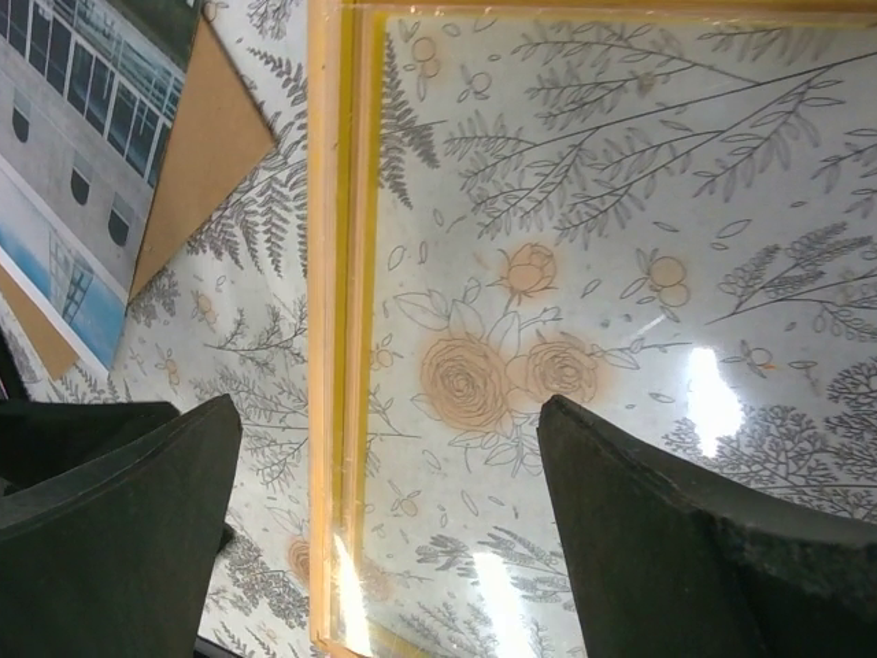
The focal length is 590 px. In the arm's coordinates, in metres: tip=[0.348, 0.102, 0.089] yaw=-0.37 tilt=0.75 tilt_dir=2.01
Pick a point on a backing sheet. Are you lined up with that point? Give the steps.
Backing sheet: pixel (203, 137)
Where the gripper would land if it went straight down: (519, 312)
Gap right in the picture ≈ -0.154 m
Gap up in the picture ≈ 0.056 m
Picture right, in the arm's axes = (cos(yaw), sin(yaw)) = (cos(-0.37), sin(-0.37)) = (0.932, -0.362)
Picture up, in the arm's axes = (-sin(yaw), cos(yaw)) = (0.362, 0.932)
Move = gap right * picture right + gap up * picture up = -0.154 * (0.932, -0.362) + 0.056 * (0.362, 0.932) = (-0.123, 0.108) m
Goal = tip + move = (0.348, 0.102) + (-0.123, 0.108) = (0.225, 0.210) m
Length of the move = sqrt((-0.123)^2 + 0.108^2) = 0.164 m
Lined up (within 0.02 m)? 0.164 >= 0.02, so no
